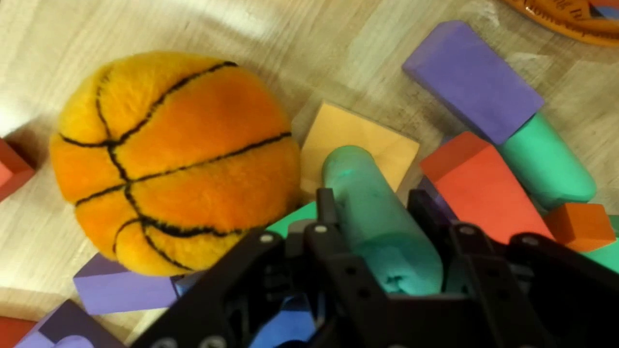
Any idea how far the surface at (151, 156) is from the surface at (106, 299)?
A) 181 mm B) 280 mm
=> A
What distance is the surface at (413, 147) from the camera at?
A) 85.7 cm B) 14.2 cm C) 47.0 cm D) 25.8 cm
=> D
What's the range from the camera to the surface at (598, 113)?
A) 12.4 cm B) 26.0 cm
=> B
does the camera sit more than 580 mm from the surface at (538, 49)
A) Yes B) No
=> B
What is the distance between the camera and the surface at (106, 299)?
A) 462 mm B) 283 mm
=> B
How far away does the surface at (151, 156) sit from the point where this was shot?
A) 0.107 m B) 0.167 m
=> B
